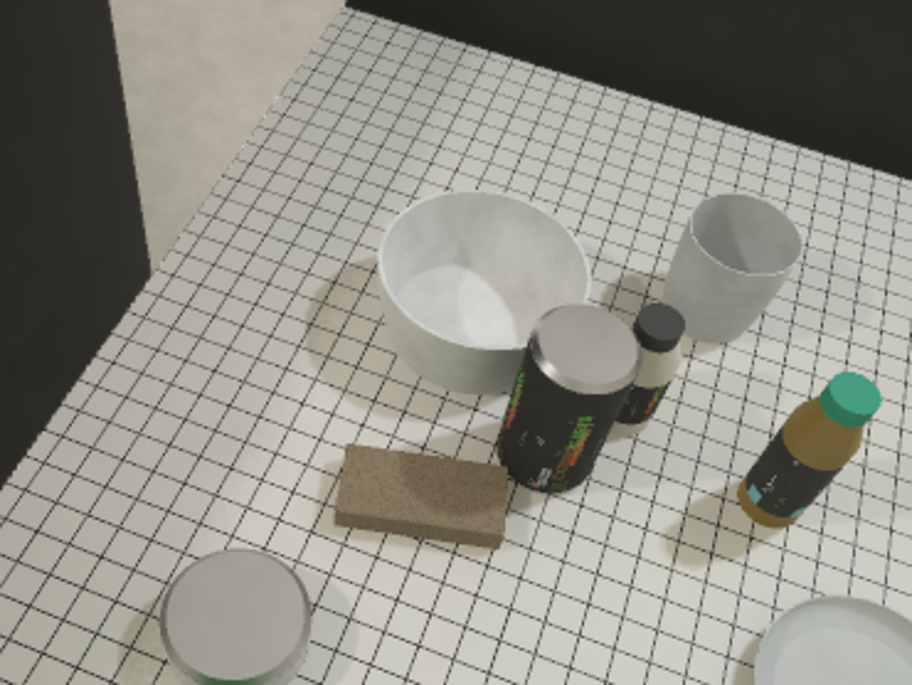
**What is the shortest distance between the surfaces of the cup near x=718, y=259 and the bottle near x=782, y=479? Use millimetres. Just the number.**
105

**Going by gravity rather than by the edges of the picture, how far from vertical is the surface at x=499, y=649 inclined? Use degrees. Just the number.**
90

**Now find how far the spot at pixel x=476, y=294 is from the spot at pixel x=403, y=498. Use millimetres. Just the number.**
198

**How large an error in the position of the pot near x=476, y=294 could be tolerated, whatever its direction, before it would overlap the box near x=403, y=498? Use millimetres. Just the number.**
61

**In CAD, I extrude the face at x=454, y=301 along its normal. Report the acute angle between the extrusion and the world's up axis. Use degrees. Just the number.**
0

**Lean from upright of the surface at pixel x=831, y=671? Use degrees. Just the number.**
90

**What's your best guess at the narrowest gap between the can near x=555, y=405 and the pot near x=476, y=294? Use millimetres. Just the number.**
11

